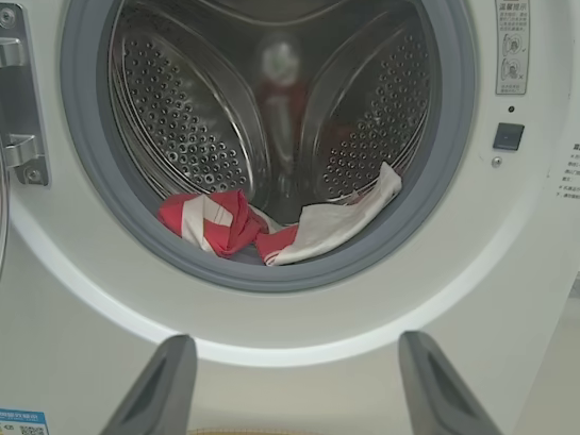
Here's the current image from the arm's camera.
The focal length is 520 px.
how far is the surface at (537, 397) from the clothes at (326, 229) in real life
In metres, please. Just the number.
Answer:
0.571
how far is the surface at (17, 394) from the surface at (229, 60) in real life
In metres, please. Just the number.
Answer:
0.479
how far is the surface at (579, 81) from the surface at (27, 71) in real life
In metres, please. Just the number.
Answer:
0.412
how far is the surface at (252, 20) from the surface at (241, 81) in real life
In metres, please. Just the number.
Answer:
0.076
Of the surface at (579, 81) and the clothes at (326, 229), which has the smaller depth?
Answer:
surface at (579, 81)
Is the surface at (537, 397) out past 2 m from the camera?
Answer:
no
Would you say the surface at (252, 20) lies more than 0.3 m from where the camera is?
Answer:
yes
